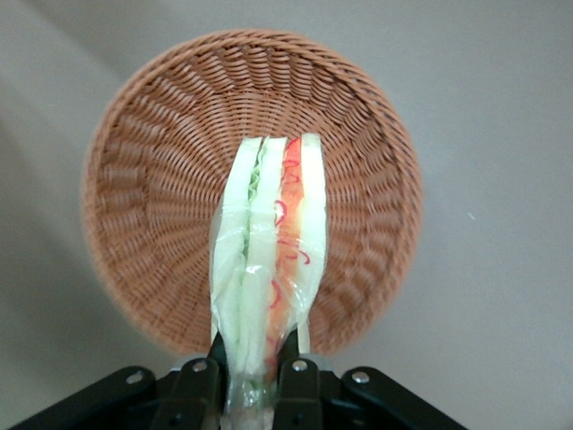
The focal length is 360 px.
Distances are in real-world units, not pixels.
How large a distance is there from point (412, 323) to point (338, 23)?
0.301 m

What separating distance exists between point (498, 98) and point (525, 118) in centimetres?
3.2

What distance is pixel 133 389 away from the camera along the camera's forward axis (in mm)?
103

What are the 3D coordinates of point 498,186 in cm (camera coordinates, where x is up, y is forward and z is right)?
(2.8, 34.4, 20.4)

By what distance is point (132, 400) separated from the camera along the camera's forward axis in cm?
10.1

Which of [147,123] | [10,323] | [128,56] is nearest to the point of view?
[147,123]

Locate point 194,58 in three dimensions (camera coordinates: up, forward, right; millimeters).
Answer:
(131, 304, -77)

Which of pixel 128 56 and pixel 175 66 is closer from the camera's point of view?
pixel 175 66

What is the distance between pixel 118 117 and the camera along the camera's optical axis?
312mm

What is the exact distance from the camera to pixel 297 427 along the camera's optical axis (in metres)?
0.082

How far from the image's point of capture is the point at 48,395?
39.9cm

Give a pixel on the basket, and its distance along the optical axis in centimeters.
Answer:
(155, 208), 35.7 centimeters

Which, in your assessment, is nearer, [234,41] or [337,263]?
[234,41]

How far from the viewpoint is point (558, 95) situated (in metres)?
0.334

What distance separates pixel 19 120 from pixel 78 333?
23.2 centimetres

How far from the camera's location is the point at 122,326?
386 mm

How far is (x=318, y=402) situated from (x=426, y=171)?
0.982ft

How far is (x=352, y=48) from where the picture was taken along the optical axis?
343 mm

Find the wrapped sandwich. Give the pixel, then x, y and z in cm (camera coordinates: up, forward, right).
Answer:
[266, 264], at (-2.1, 15.2, -0.9)
